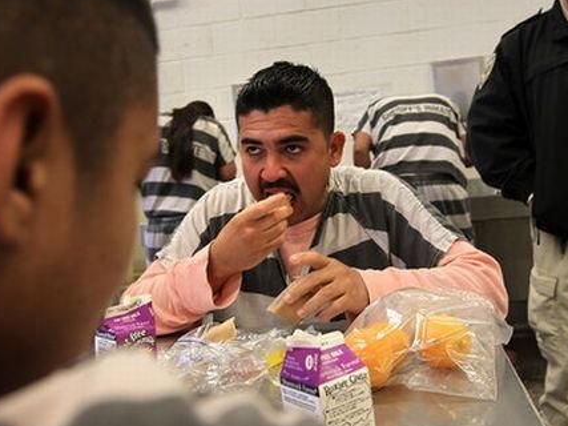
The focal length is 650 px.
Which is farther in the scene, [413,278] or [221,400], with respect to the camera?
[413,278]

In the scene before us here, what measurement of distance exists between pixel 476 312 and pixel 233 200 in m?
0.74

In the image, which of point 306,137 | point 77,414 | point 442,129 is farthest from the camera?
point 442,129

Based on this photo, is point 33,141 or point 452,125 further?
point 452,125

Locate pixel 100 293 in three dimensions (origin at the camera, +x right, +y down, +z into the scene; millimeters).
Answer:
(-107, 47, 384)

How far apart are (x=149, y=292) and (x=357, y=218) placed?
0.50 metres

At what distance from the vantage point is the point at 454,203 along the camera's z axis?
2677 mm

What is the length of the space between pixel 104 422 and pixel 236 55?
3.53 m

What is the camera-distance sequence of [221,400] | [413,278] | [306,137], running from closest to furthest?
[221,400] → [413,278] → [306,137]

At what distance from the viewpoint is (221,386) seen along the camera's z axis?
0.93 metres

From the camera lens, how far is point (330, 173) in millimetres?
1593

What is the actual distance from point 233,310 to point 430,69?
2.41 metres

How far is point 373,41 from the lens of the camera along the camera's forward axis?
3471mm

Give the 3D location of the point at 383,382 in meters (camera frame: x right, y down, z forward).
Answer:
(0.14, 0.23, 0.90)

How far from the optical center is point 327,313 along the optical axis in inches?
45.3

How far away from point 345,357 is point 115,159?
0.47 meters

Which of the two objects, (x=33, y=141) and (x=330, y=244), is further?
(x=330, y=244)

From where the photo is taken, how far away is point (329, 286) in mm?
1126

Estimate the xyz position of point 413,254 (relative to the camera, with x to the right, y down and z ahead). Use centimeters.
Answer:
(29, 9, 147)

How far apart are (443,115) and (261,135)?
1.52 m

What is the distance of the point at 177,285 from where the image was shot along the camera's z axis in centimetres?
128

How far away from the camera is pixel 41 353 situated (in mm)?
346

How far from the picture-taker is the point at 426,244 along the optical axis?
4.71 feet
